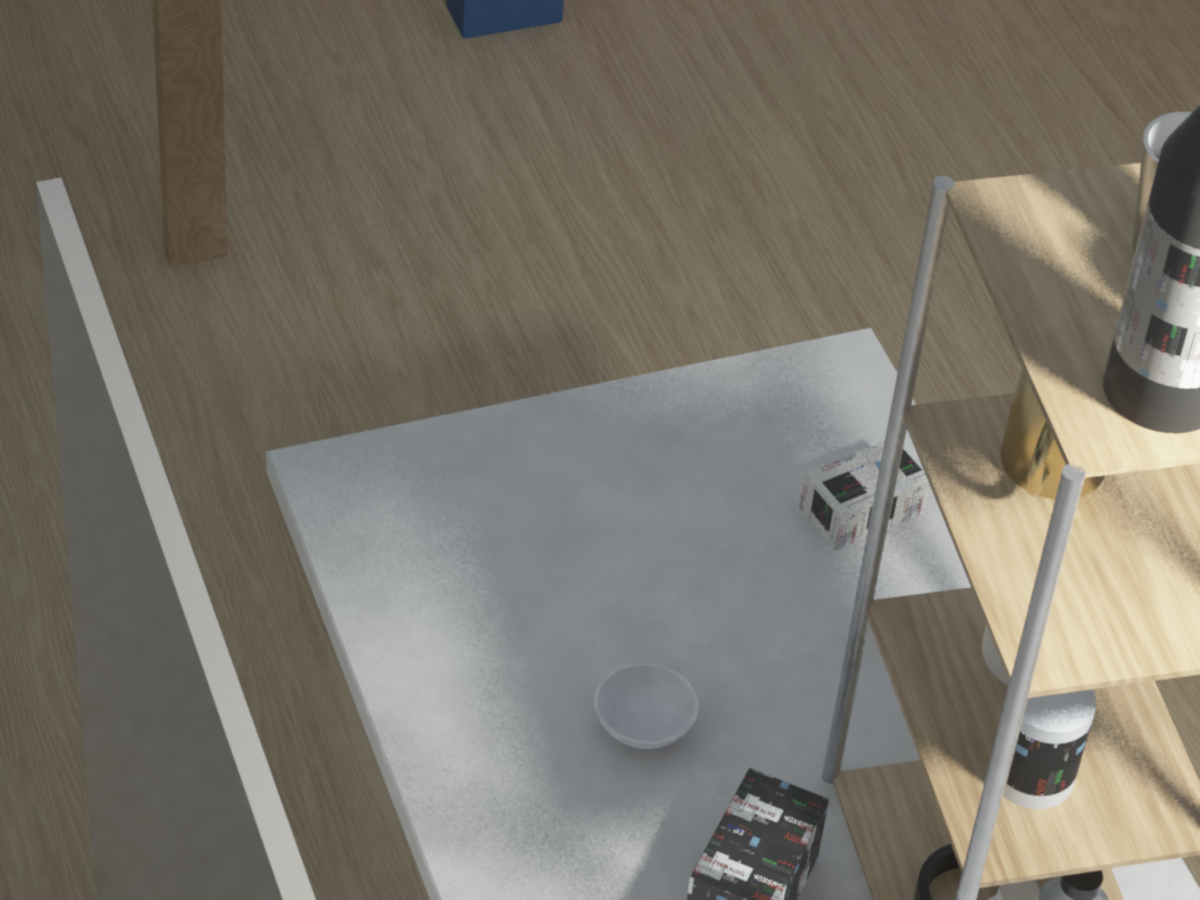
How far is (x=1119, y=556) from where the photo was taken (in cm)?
213.0

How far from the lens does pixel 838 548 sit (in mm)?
2698

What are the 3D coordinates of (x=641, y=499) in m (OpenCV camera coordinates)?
(0.036, 0.043, 2.725)

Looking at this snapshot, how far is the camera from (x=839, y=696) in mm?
2444

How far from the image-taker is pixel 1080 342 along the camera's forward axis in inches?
77.47

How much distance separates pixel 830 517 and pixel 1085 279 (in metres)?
0.705

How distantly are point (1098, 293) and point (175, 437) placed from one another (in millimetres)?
1785

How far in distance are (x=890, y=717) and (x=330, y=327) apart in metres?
1.342

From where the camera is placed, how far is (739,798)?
2405 mm

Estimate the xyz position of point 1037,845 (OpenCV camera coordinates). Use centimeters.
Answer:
(31.2, 28.2, 221.7)

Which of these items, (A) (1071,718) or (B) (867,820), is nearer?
(A) (1071,718)

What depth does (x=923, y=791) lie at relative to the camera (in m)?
2.512

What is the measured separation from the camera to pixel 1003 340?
3794 mm

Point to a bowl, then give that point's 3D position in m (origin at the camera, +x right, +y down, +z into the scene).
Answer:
(646, 705), at (0.038, 0.210, 2.558)

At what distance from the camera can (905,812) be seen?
249.6 cm

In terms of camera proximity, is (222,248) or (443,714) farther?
(222,248)

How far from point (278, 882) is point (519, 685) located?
597 mm

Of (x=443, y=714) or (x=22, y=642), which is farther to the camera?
(x=22, y=642)
